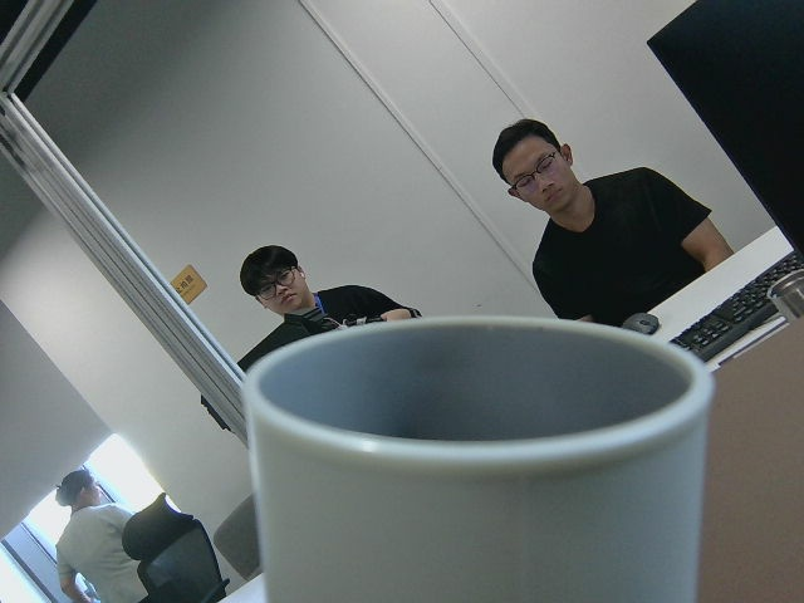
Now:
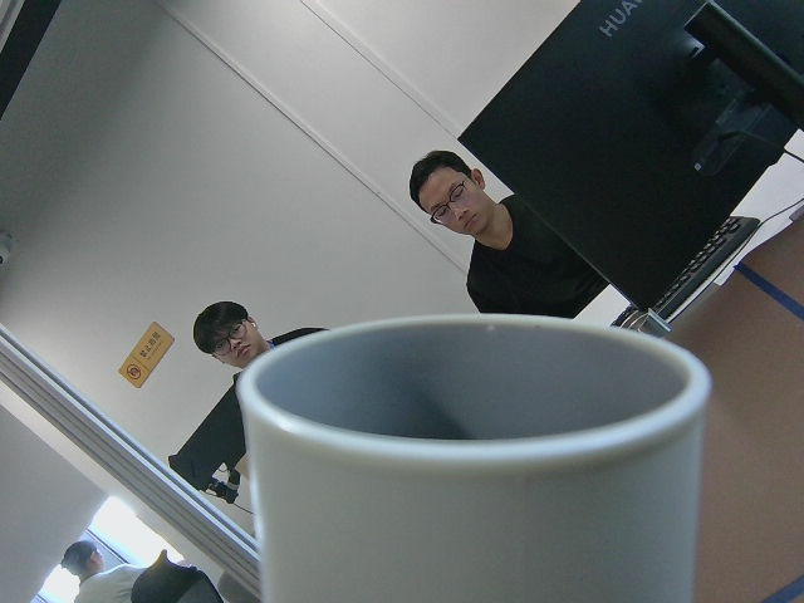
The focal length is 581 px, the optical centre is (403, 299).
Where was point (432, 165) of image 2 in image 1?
[523, 132]
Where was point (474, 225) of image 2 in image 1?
[556, 201]
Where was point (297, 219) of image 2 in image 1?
[353, 182]
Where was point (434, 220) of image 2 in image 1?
[512, 192]
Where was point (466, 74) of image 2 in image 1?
[553, 61]
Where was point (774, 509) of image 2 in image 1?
out of view
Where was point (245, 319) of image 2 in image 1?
[294, 267]
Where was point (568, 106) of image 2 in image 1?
[765, 32]
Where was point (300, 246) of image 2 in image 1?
[351, 211]
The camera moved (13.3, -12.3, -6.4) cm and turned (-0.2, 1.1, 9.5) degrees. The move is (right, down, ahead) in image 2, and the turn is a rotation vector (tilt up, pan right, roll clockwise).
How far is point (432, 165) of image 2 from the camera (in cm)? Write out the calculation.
Match in image 1: (523, 132)
Lens distortion: small
Without the rotation = (523, 132) rotated by (0.2, -1.1, -9.5) degrees = (482, 114)
Disparity in y = 114 - 165 = -51 px
Pixels from centre = 114 - 299 = -185 px
Depth = (focal length · move down - pixels from centre · move ahead) / disparity = (581 · (-12.3) - (-185) · (-6.4)) / (-51) = (-7146.3 - 1184) / (-51) = -8330.3 / (-51) = 163.3 cm
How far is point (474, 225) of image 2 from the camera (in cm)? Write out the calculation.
Match in image 1: (556, 201)
Lens distortion: small
Without the rotation = (556, 201) rotated by (0.2, -1.1, -9.5) degrees = (526, 176)
Disparity in x = 526 - 474 = 52 px
Pixels from centre = 526 - 403 = 123 px
Depth = (focal length · move right - pixels from centre · move ahead) / disparity = (581 · 13.3 - 123 · (-6.4)) / 52 = (7727.3 - (-787.2)) / 52 = 8514.5 / 52 = 163.7 cm
